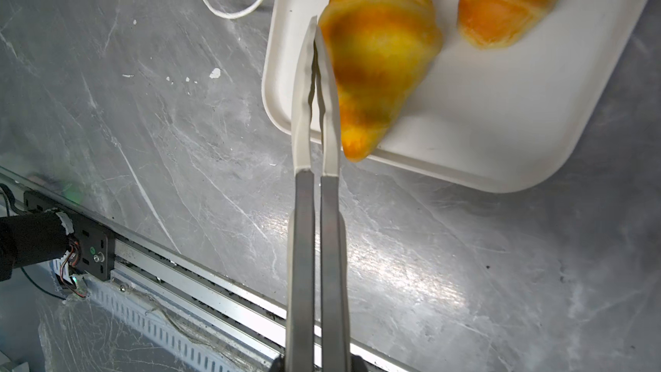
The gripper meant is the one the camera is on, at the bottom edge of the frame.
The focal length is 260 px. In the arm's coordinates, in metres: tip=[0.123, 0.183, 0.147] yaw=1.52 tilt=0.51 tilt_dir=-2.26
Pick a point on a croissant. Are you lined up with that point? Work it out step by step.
Croissant: pixel (377, 71)
Spot straight below the gripper: (381, 258)
Error right in the image ≈ 0.001 m
Error up in the image ≈ 0.121 m
Image right, in the arm's axes = (cos(yaw), sin(yaw)) = (cos(1.52), sin(1.52)) = (0.051, 0.999)
Image up, in the arm's axes = (-sin(yaw), cos(yaw)) = (-0.999, 0.051)
Move = error right * image right + error up * image up = 0.001 * (0.051, 0.999) + 0.121 * (-0.999, 0.051) = (-0.121, 0.007) m
Target = tip + move = (0.123, 0.183) + (-0.121, 0.007) = (0.002, 0.190) m
Distance to move = sqrt((-0.121)^2 + 0.007^2) = 0.121 m
Lined up (within 0.02 m)? 0.121 >= 0.02, so no
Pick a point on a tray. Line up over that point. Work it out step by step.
Tray: pixel (489, 138)
Spot straight below the gripper: (381, 258)
Error right in the image ≈ 0.069 m
Error up in the image ≈ 0.088 m
Image right, in the arm's axes = (cos(yaw), sin(yaw)) = (cos(1.52), sin(1.52)) = (0.051, 0.999)
Image up, in the arm's axes = (-sin(yaw), cos(yaw)) = (-0.999, 0.051)
Move = error right * image right + error up * image up = 0.069 * (0.051, 0.999) + 0.088 * (-0.999, 0.051) = (-0.084, 0.073) m
Target = tip + move = (0.123, 0.183) + (-0.084, 0.073) = (0.039, 0.256) m
Distance to move = sqrt((-0.084)^2 + 0.073^2) = 0.111 m
Lined up already (within 0.02 m)? 0.111 >= 0.02, so no
